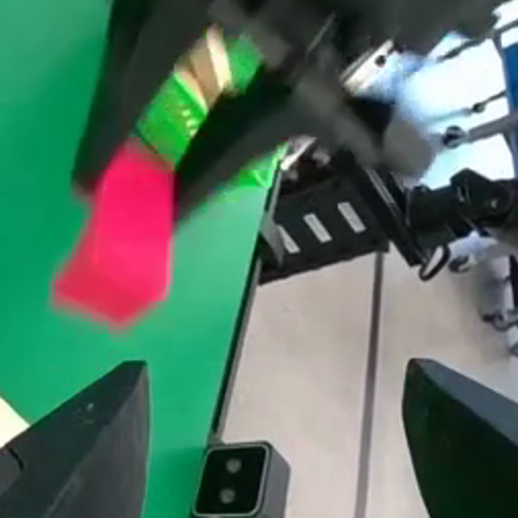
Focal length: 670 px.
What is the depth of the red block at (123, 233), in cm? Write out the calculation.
True span ≈ 2.9 cm
Edge pixels: (90, 219), (171, 254)
Span in pixels = √((171 − 90)² + (254 − 219)²) = 88 px
Depth = focal length × true span / span in pixels = 670 × 2.9 / 88 = 22.1 cm
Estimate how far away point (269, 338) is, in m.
1.710
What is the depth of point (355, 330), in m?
2.108
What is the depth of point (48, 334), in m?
0.324
